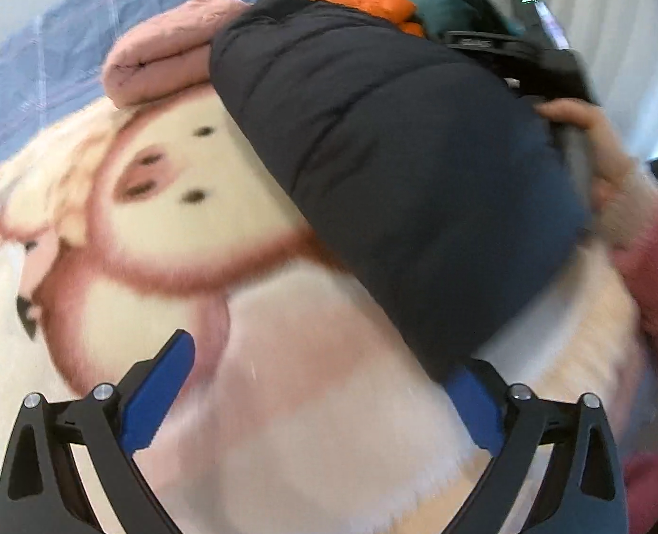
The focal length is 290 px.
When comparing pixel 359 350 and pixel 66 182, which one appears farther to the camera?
pixel 66 182

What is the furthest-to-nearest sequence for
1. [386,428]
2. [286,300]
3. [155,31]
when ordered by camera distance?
[155,31], [286,300], [386,428]

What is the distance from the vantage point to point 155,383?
3.00 inches

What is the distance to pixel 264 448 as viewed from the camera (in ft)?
0.323

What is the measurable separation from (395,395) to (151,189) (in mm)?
194

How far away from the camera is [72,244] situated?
0.141 metres

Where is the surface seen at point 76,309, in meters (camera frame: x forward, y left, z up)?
(0.117, 0.140, -0.027)

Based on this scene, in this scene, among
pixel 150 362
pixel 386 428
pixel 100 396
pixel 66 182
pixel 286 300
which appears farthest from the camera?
pixel 66 182

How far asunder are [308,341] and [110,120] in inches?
13.35

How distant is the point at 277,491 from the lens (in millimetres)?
88

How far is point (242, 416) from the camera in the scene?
0.105m

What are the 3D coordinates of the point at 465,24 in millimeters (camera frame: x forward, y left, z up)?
(283, -211, 349)

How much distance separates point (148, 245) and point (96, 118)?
0.948 ft

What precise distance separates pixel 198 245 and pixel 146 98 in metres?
0.257

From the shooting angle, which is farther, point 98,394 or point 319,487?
point 319,487

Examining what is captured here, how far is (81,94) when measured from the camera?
531 millimetres

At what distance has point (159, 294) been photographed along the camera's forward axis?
0.428 ft

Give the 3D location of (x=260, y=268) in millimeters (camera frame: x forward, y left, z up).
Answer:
(144, 34, -1)

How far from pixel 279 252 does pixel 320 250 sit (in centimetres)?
2.2

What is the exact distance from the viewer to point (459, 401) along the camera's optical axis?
0.090 m

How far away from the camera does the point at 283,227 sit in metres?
0.160

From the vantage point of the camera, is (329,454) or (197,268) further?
(197,268)
